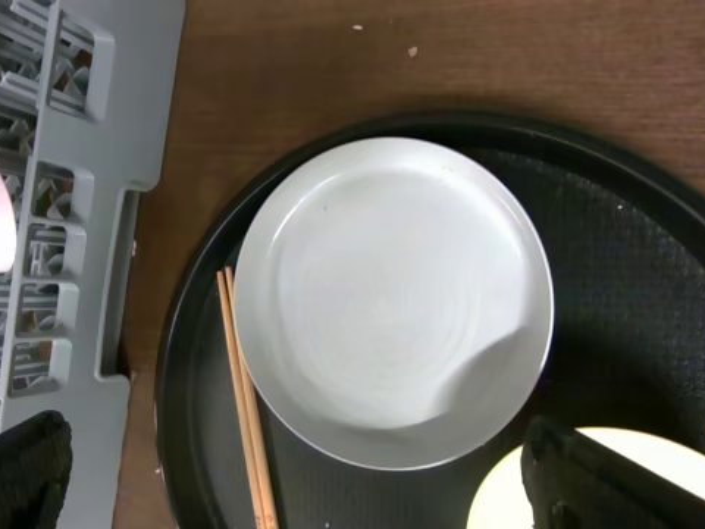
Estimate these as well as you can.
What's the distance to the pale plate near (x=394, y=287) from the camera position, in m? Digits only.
0.283

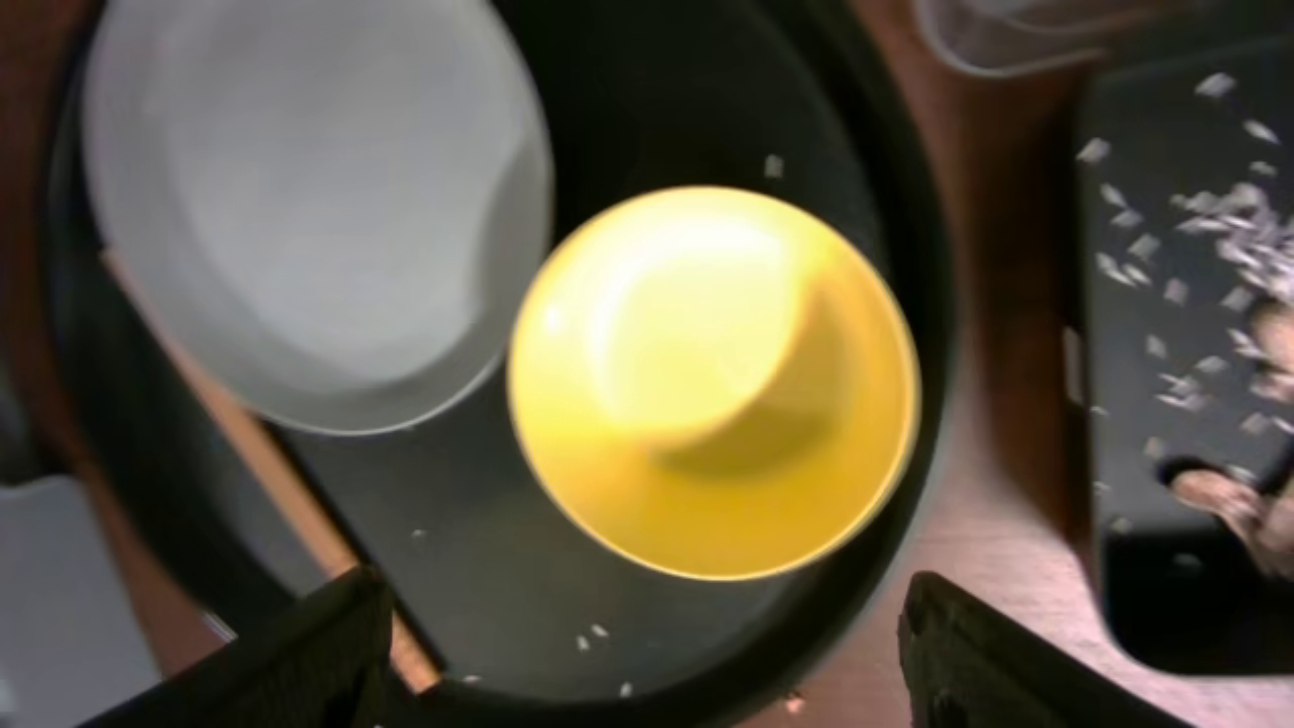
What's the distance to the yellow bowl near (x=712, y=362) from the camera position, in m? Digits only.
0.236

